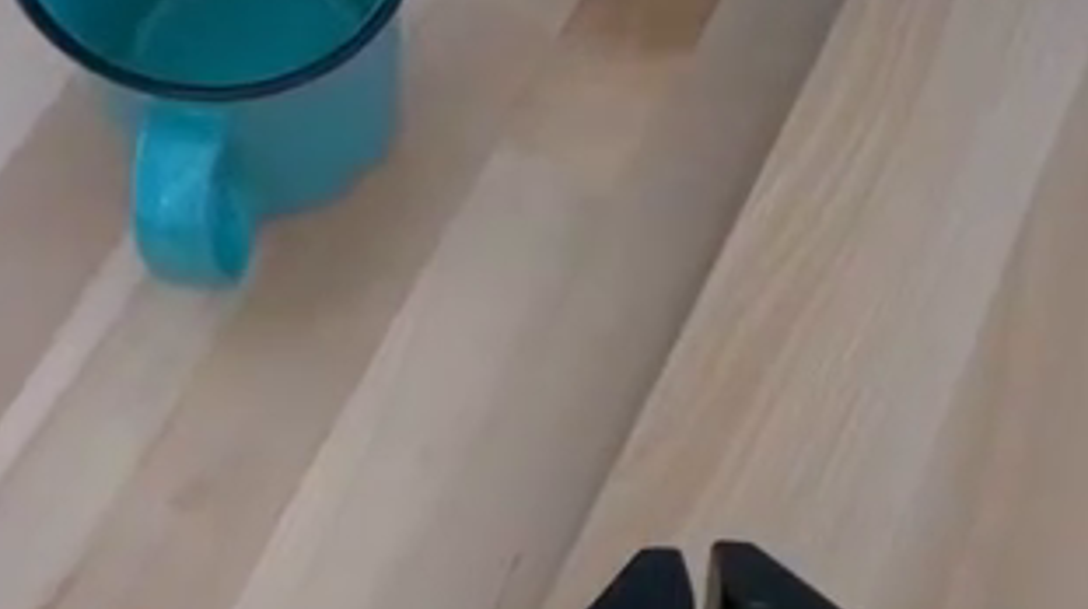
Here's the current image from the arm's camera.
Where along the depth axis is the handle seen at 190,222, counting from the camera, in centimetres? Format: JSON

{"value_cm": 31.8}

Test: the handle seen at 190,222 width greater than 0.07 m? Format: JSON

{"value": false}

